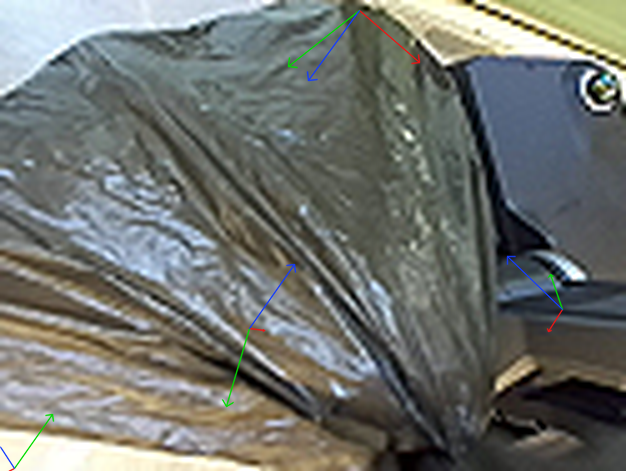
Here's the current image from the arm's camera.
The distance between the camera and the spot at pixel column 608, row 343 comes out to 246 millimetres.
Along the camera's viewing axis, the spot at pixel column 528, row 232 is 510 millimetres out.
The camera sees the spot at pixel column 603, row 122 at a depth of 566 millimetres.
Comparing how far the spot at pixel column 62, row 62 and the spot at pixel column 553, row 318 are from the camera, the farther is the spot at pixel column 553, row 318.
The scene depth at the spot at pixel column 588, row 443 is 241 millimetres.
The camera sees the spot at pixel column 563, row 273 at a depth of 412 millimetres.
